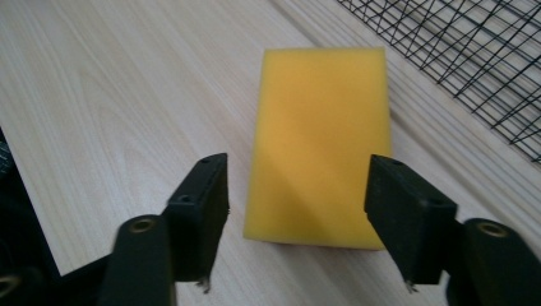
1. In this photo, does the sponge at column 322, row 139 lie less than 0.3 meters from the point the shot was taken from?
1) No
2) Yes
2
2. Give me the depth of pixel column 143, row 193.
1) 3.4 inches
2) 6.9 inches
2
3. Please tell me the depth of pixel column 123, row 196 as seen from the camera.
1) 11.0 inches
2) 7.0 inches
2
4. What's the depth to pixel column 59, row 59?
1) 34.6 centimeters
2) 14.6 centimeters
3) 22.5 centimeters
3
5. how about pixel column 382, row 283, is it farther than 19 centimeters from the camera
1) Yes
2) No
2
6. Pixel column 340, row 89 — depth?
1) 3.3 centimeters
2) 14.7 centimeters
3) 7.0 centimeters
2
